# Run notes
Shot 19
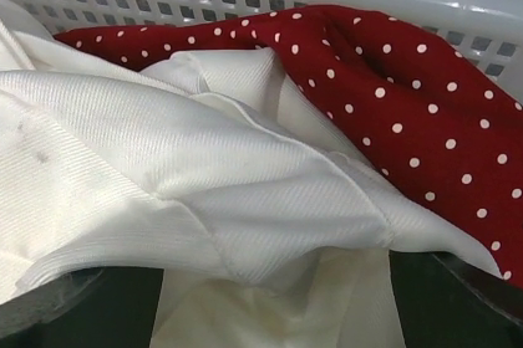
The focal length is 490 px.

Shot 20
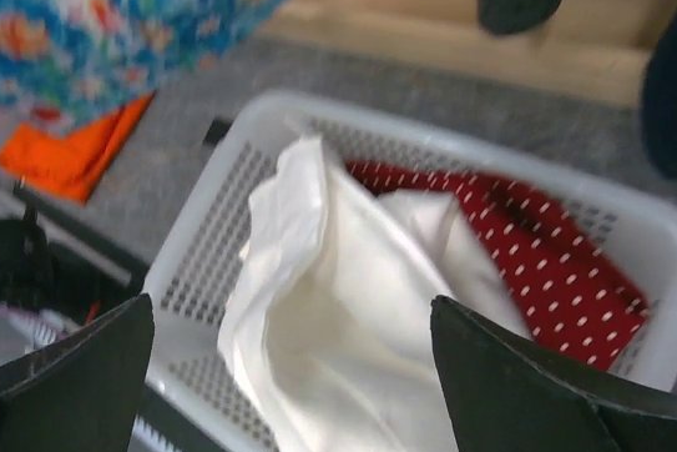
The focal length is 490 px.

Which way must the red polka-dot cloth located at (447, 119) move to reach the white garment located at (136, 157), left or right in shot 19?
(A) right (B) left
B
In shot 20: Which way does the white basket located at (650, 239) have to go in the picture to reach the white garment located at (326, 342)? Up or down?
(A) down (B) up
A
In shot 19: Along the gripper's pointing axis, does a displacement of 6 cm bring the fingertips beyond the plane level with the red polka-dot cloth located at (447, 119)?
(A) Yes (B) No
A
